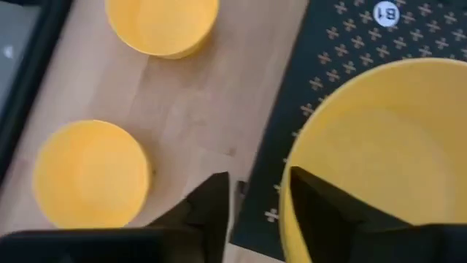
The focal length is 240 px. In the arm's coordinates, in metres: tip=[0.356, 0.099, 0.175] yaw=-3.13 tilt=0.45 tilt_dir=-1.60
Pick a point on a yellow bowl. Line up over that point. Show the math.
Yellow bowl: at (93, 167)
Where the gripper would land: (252, 171)
Offset right in the picture: about -0.180 m
Offset up in the picture: about -0.004 m
Picture right, in the arm's axes = (cos(yaw), sin(yaw)) = (cos(-3.13), sin(-3.13)) = (-1.000, -0.012)
Picture up, in the arm's axes = (-sin(yaw), cos(yaw)) = (0.012, -1.000)
Move = offset right * picture right + offset up * picture up = -0.180 * (-1.000, -0.012) + (-0.004) * (0.012, -1.000) = (0.180, 0.006) m
Goal = tip + move = (0.356, 0.099) + (0.180, 0.006) = (0.536, 0.105) m
Length of the move = sqrt(0.180^2 + 0.006^2) = 0.180 m
Lined up already (within 0.02 m)? 0.180 >= 0.02, so no
